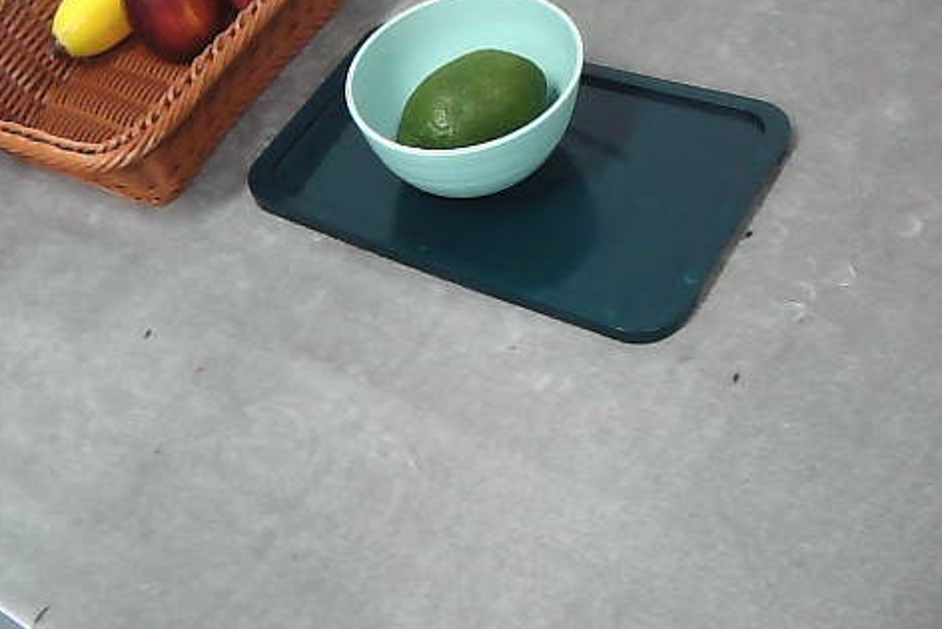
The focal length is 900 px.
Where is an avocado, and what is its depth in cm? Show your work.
Position in the image: (471, 96)
Endpoints: (400, 123), (544, 75)
Size in the image = sqrt((544 - 400)^2 + (123 - 75)^2) = 152 px
Physical size: about 7.6 cm
Depth = focal length * physical size / size in the image = 900 * 7.6 / 152 = 45.0 cm
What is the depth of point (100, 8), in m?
0.560
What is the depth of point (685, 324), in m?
0.421
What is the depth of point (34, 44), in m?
0.575
